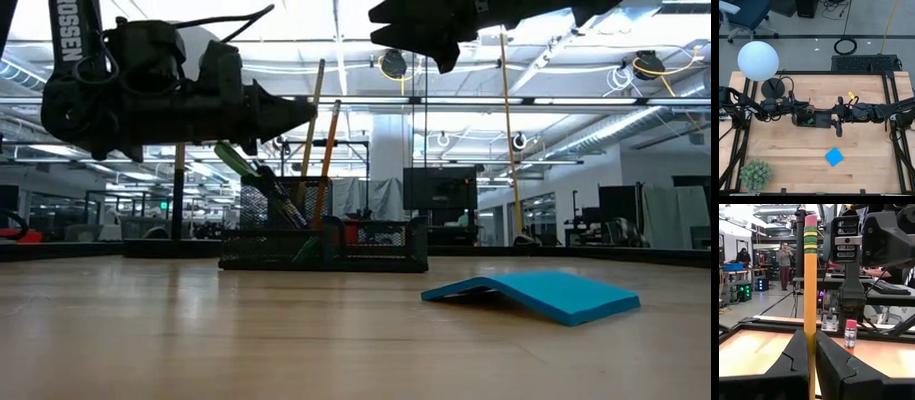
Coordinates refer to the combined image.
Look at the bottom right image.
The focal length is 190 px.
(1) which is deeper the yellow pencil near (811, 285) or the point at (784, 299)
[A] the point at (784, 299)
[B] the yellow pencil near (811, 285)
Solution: [A] the point at (784, 299)
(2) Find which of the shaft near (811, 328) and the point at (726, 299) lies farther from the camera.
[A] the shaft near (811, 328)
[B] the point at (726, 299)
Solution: [B] the point at (726, 299)
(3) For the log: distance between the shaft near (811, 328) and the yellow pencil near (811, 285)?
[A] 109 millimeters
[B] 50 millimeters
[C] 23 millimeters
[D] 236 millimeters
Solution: [C] 23 millimeters
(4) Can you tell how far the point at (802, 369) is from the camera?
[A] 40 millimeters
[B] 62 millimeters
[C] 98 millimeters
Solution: [B] 62 millimeters
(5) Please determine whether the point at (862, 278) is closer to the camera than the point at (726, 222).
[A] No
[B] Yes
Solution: [B] Yes
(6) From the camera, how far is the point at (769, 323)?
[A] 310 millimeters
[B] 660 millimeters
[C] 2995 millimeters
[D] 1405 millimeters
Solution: [B] 660 millimeters
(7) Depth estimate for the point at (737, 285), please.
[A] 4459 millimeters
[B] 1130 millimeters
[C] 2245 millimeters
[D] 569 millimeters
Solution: [A] 4459 millimeters
